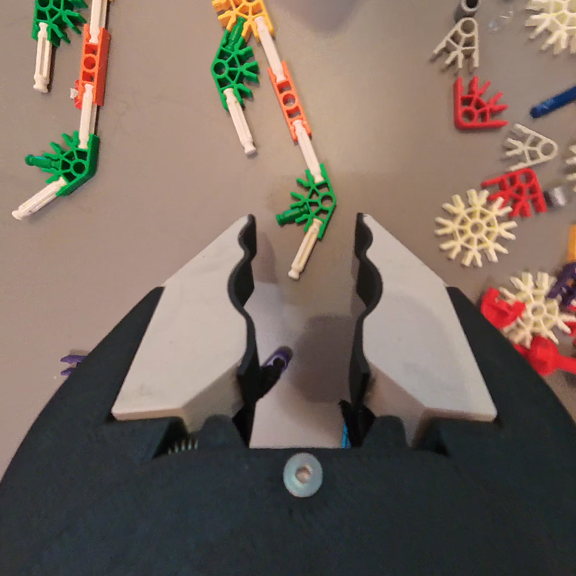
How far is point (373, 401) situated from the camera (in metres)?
0.074

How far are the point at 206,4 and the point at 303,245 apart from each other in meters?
0.134

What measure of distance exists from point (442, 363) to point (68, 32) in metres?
0.233

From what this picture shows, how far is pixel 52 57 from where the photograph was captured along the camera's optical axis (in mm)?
165

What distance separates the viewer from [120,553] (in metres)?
0.048

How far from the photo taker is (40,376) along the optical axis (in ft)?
0.664

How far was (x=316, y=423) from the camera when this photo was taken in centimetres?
18.9

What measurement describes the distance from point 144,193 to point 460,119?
0.168m

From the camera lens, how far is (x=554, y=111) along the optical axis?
0.142m

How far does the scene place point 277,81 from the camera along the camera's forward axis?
15.0cm

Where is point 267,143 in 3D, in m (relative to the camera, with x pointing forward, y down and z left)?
(0.162, -0.078, 0.011)

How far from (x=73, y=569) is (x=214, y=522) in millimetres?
17

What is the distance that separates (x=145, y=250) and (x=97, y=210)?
0.034 m

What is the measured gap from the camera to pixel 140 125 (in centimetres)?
16.8

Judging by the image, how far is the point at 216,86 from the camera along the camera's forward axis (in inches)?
6.26

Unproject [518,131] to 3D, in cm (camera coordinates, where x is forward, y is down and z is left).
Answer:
(14.2, -7.8, -11.3)

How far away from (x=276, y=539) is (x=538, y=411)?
0.052m

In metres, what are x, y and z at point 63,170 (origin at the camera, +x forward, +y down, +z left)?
(0.171, -0.064, 0.118)
